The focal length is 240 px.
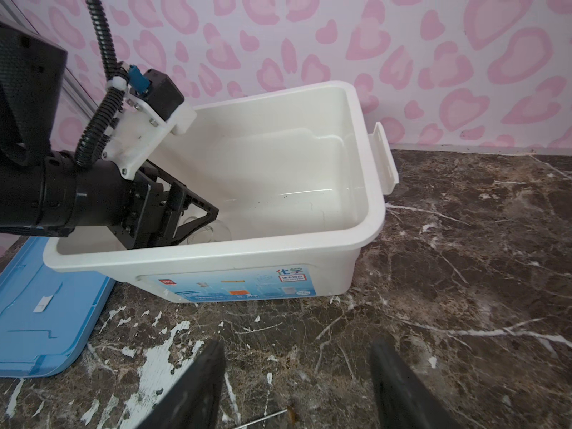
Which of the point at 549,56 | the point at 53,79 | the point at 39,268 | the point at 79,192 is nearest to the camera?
the point at 53,79

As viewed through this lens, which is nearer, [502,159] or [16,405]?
[16,405]

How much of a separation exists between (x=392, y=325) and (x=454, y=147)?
1.115ft

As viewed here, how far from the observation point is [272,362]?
0.299 meters

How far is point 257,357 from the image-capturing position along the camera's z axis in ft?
1.002

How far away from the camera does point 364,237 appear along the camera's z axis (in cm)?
17.6

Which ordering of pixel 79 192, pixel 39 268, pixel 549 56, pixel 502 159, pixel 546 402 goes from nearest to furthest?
1. pixel 79 192
2. pixel 546 402
3. pixel 549 56
4. pixel 502 159
5. pixel 39 268

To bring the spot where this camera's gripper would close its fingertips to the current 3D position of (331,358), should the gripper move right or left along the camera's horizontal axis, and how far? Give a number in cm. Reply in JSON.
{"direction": "right", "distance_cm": 5.3}

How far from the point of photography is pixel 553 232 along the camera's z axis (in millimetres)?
311

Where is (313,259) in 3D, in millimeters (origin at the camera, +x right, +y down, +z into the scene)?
(27, 40, 225)

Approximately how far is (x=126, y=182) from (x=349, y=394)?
1.005 ft

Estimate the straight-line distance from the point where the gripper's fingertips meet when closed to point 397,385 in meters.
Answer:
0.040

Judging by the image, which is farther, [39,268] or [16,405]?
[39,268]

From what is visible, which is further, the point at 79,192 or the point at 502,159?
the point at 502,159

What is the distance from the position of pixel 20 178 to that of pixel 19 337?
390 millimetres

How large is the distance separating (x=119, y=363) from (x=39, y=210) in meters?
0.259

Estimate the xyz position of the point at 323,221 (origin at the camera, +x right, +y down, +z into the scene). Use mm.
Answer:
(64, 11, 398)

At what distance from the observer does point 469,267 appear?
311mm

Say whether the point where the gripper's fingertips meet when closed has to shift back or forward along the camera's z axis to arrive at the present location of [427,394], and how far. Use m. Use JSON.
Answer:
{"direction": "back", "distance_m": 0.030}

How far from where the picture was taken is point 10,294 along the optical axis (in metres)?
0.449

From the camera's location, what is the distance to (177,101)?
8.91 inches

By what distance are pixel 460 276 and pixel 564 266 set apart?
0.122 metres

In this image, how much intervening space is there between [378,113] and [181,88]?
44.1 cm

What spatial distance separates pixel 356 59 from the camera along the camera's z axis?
408mm

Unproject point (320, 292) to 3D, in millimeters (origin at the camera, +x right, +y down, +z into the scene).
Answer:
(46, 95, 310)

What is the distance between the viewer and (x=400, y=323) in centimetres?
29.1

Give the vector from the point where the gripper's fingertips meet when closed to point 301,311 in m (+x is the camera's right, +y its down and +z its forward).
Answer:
(0.019, 0.073, 0.232)
